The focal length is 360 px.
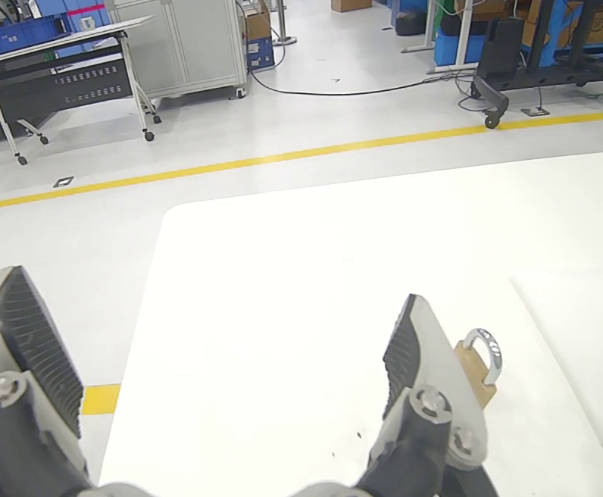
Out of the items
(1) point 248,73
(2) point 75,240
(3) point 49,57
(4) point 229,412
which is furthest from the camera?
(1) point 248,73

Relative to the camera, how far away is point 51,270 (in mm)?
1487

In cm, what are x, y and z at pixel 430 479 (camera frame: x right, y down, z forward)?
(2.5, 4.5, 7.1)

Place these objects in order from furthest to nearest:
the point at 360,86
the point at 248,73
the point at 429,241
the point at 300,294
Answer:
the point at 248,73 > the point at 360,86 > the point at 429,241 > the point at 300,294

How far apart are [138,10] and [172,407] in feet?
10.177

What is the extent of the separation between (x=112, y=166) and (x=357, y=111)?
164.4cm

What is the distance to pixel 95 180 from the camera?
211.0cm

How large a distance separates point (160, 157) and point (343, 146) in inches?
44.30

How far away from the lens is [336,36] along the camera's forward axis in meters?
4.046

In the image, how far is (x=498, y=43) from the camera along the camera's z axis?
2.333 metres

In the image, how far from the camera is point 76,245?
1608 millimetres

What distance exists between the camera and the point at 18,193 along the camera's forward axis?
2070 mm

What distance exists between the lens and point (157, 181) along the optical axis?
2010 mm

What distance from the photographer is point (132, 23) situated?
2263mm

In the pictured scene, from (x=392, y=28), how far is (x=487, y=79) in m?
2.132

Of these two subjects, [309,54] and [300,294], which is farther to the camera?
[309,54]

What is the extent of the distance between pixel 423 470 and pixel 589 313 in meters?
0.364

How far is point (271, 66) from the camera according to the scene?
3502 mm

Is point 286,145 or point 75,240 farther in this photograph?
point 286,145

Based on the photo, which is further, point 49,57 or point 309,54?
point 309,54

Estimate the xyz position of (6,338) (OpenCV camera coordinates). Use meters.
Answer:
(-0.071, 0.021, 0.074)

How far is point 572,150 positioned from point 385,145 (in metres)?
0.887

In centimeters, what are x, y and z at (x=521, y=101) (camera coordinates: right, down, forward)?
(132.8, -89.1, 248.5)
